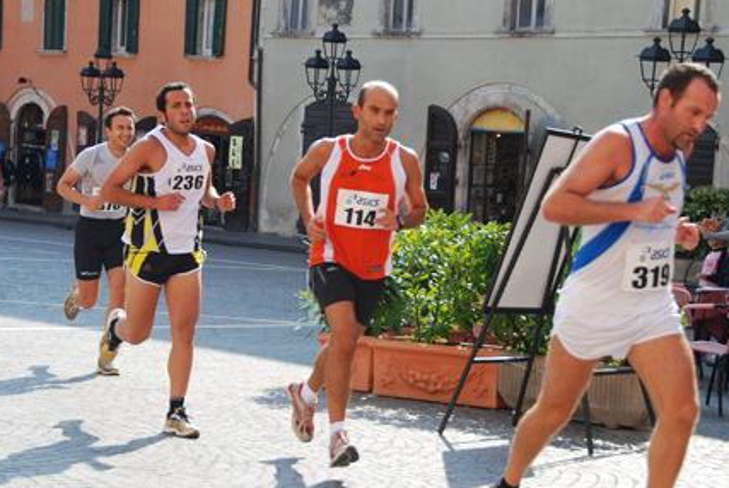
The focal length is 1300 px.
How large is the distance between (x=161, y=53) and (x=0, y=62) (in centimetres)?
761

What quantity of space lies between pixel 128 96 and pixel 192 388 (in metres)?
26.6

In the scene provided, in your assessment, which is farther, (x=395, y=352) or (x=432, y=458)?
(x=395, y=352)

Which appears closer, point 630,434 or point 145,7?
point 630,434

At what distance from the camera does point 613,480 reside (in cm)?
663

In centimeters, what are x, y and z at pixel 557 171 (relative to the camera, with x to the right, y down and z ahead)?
(106, -40, 716)

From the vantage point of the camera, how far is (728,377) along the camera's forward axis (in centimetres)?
989

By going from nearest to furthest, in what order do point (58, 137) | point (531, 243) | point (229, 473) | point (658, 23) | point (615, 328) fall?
point (615, 328) → point (229, 473) → point (531, 243) → point (658, 23) → point (58, 137)

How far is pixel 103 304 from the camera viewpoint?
14084mm

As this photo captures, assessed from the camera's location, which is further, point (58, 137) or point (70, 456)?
point (58, 137)

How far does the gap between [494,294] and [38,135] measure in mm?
32443

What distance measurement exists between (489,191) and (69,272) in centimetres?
1123

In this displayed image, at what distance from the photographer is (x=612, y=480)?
663 cm

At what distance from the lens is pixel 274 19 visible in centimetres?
3060

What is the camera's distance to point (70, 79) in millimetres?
36162

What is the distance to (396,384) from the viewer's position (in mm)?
8745

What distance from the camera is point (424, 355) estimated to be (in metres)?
8.62

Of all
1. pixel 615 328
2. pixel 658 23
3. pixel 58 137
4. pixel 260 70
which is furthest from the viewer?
pixel 58 137

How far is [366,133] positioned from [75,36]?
102ft

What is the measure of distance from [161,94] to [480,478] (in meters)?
2.87

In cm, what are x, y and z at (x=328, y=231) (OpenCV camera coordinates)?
(-18, -6, 657)

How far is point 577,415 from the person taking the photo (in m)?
8.15

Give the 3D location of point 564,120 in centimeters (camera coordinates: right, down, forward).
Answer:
(382, -237, 2492)
